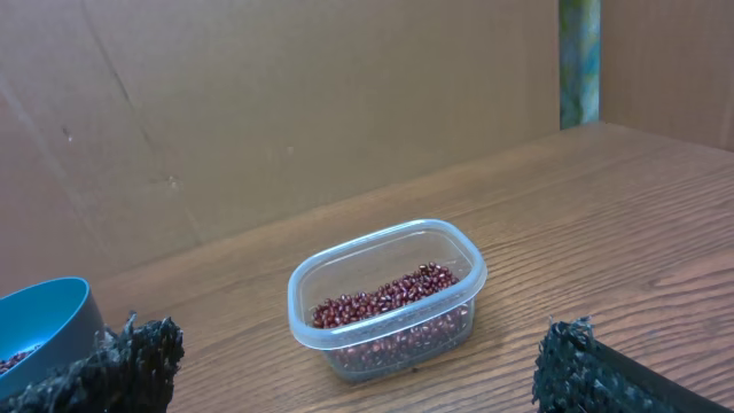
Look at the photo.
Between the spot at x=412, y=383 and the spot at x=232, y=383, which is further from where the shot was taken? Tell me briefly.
Farther: the spot at x=232, y=383
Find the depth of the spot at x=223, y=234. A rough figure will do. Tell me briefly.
Depth: 63 cm.
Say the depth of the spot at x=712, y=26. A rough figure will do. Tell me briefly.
Approximately 45 cm.
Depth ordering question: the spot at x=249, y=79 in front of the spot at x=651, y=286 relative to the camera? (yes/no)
no
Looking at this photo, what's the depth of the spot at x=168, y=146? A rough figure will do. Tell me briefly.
That's 56 cm.
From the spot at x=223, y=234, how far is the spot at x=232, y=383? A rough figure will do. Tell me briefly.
Straight line: 33 cm.
